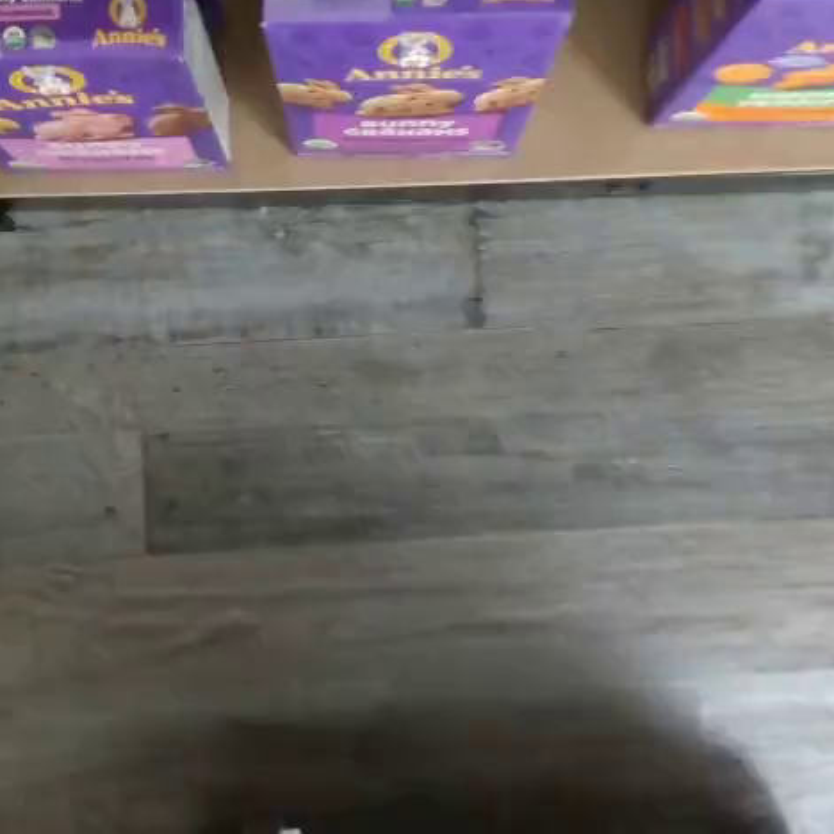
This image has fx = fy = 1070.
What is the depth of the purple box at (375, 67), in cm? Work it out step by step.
Physical span ≈ 13.5 cm
Edge pixels: (275, 67), (549, 67)
Apparent span = 549 - 275 = 274 px
Distance = focal length * physical span / apparent span = 1070 * 13.5 / 274 = 52.7 cm
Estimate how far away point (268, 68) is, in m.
0.678
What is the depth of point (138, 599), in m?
0.728
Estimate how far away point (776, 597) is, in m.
0.725
